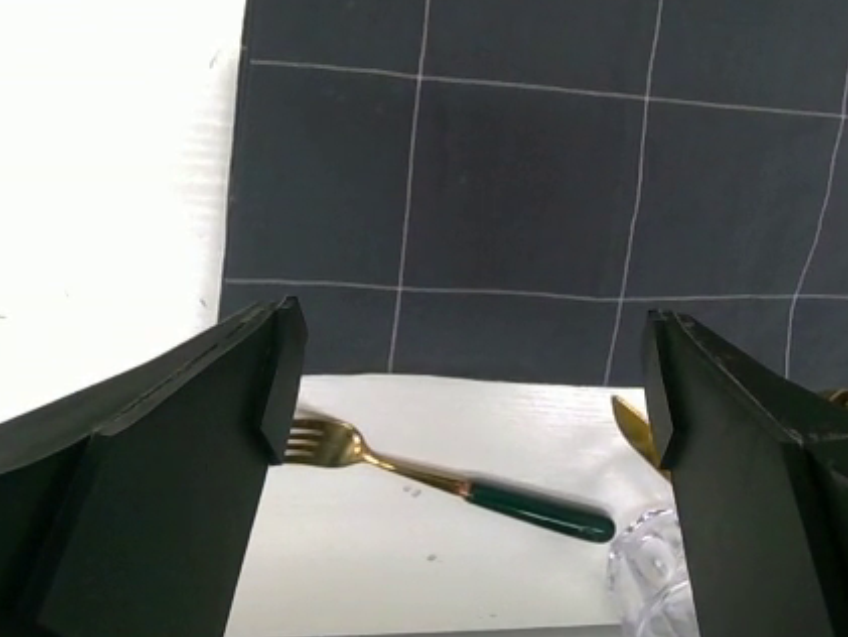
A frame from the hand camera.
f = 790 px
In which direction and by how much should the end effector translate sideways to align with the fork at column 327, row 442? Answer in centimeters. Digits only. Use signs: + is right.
-7.1
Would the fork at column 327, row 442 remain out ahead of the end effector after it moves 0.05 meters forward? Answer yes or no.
Yes
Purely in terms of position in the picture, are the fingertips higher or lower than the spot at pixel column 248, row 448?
Higher
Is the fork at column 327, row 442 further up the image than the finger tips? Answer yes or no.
No
